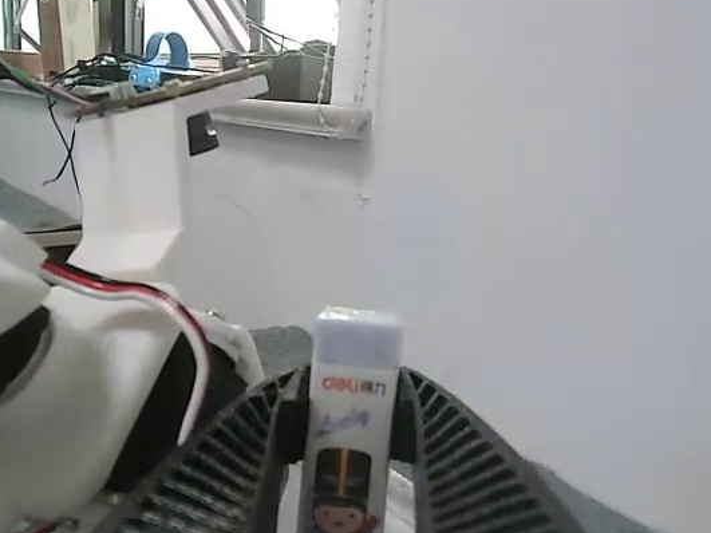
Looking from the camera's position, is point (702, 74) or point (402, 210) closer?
point (702, 74)

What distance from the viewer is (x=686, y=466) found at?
49.2cm

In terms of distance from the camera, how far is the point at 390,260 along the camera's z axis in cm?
71.6

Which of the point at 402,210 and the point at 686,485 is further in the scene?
the point at 402,210

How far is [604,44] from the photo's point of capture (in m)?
0.492

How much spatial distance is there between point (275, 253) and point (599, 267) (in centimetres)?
49.6

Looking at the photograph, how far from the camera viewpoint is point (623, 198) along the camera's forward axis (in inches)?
19.62

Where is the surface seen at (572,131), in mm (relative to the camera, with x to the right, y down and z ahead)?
(191, -119, 524)

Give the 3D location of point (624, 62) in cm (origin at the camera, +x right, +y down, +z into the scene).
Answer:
(21.9, -16.6, 48.2)

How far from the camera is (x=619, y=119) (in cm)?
49.2

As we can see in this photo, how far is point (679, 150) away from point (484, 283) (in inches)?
8.87

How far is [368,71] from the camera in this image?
70.3 centimetres

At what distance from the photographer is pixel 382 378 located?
0.123 m

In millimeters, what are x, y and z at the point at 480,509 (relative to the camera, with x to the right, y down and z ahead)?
(18, 35, 87)

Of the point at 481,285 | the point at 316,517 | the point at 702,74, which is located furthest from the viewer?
the point at 481,285

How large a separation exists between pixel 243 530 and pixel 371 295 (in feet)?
2.182

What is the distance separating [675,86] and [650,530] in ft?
1.193

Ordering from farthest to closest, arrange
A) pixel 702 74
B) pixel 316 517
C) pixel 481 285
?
1. pixel 481 285
2. pixel 702 74
3. pixel 316 517

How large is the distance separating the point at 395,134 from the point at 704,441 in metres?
0.429

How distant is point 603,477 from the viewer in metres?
0.542

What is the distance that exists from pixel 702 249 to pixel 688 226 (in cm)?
2.0

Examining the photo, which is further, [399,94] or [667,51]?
[399,94]

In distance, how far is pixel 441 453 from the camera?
3.92 inches
